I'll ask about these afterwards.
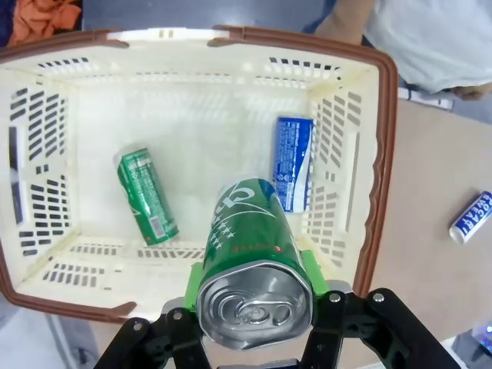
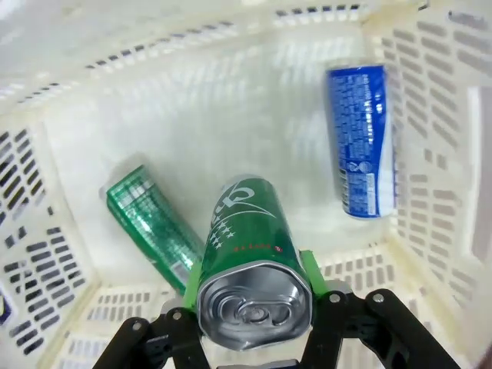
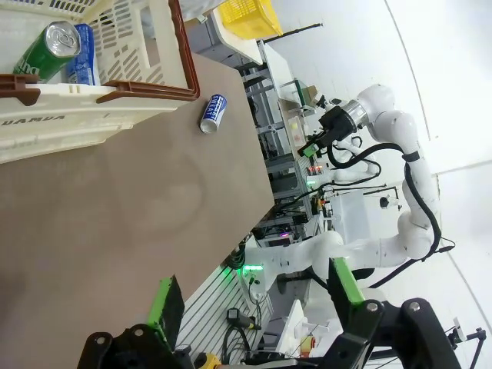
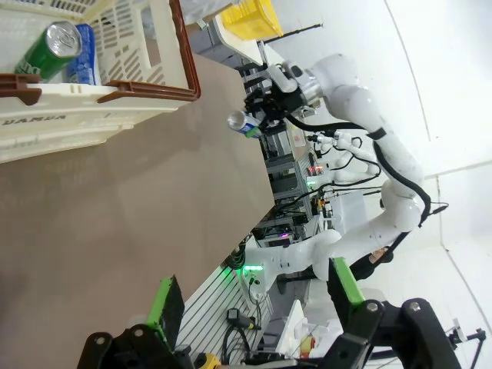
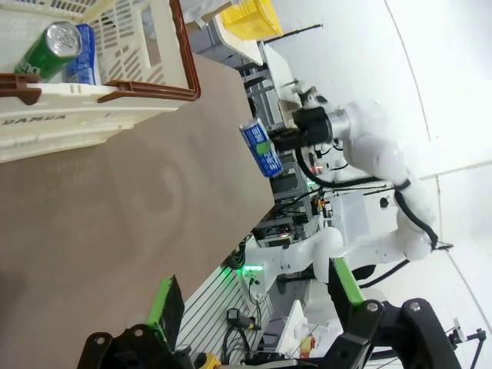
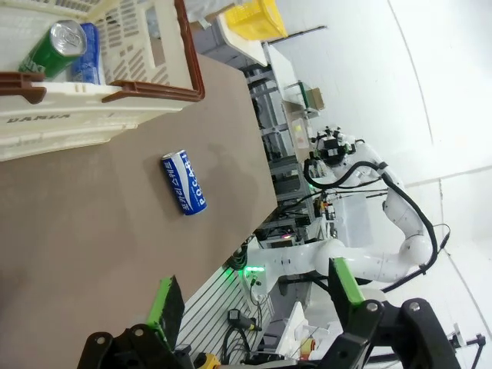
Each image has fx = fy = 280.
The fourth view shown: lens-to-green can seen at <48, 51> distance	21.2 centimeters
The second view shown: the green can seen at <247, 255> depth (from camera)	10.9 centimeters
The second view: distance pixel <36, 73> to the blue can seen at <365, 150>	25.2 centimeters
